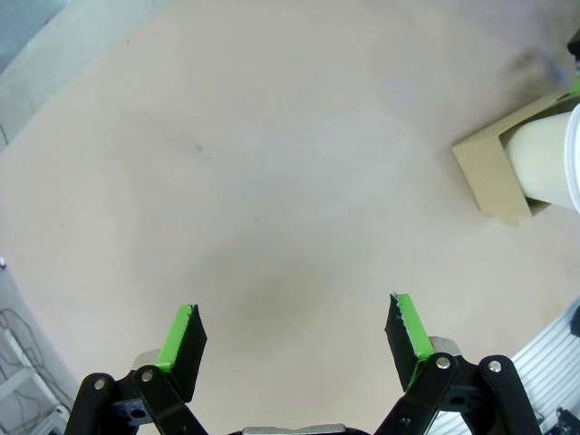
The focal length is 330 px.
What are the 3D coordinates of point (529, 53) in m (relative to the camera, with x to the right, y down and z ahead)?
(0.324, -0.228, 0.315)

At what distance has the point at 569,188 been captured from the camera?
167 mm

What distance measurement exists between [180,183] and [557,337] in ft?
1.86

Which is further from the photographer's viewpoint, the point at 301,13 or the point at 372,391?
the point at 372,391

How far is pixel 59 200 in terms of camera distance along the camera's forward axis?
33.0 centimetres

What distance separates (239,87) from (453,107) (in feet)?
0.78

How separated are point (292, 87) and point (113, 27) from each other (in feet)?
0.85

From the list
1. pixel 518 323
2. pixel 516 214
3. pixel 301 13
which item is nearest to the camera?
pixel 516 214

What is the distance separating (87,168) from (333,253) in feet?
0.97

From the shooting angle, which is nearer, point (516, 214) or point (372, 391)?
point (516, 214)

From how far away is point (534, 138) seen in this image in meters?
0.20

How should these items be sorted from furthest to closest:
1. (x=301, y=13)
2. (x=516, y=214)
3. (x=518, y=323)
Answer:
(x=518, y=323) → (x=301, y=13) → (x=516, y=214)

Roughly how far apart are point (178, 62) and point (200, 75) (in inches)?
1.29

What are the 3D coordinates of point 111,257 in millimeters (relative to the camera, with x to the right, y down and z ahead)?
(-204, 41, 336)

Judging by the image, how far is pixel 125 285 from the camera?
33.9 centimetres

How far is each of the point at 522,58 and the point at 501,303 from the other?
0.32 m

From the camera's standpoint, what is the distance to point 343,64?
31.9 centimetres

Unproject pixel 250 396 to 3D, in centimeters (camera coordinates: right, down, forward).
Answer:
(-4.7, 20.7, 35.1)

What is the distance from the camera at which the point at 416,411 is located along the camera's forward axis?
0.07 m

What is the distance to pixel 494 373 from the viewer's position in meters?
0.08

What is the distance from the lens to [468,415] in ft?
0.28

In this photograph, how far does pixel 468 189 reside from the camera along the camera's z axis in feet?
1.09
